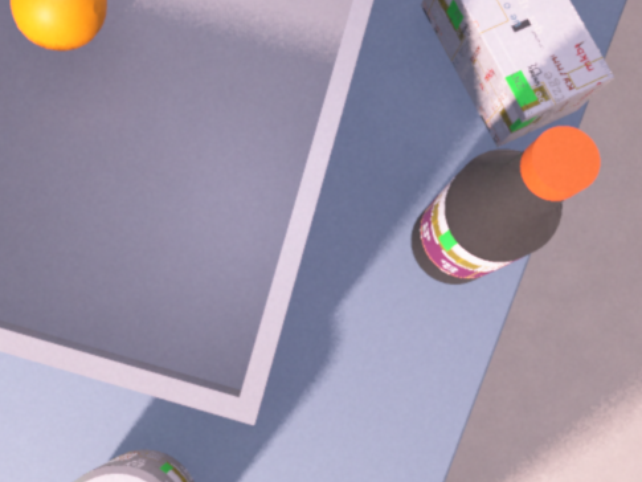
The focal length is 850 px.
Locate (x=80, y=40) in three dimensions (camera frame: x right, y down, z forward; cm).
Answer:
(-16.0, -13.3, 55.1)

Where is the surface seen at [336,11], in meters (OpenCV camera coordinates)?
(0.012, -0.170, 0.619)

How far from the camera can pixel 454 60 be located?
612 mm

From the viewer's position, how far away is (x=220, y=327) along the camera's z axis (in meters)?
0.58

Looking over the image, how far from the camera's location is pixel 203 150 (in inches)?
23.48

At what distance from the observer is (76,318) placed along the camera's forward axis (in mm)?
573

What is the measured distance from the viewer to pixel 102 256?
1.904 ft

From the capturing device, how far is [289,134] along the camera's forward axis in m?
0.60

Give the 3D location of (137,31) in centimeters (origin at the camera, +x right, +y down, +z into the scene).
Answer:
(-13.4, -15.3, 60.7)

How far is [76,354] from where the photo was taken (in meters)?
0.41

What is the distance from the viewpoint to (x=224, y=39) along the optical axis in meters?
0.61

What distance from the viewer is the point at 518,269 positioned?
0.60m
